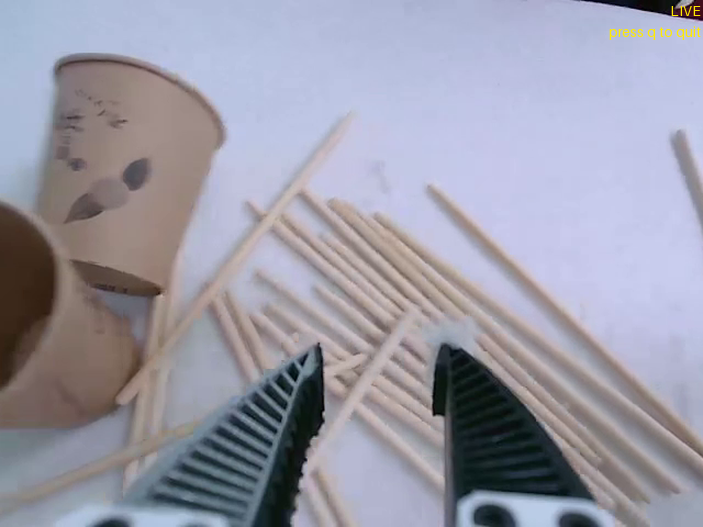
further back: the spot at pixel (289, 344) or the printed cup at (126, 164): spot at pixel (289, 344)
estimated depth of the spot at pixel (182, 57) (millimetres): 253
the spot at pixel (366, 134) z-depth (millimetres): 243
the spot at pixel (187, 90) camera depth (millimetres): 170
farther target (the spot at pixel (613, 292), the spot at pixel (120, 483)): spot at pixel (613, 292)
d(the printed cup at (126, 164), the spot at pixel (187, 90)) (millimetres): 32
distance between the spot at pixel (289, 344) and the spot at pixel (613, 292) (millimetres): 147
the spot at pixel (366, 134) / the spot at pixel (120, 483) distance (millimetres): 182
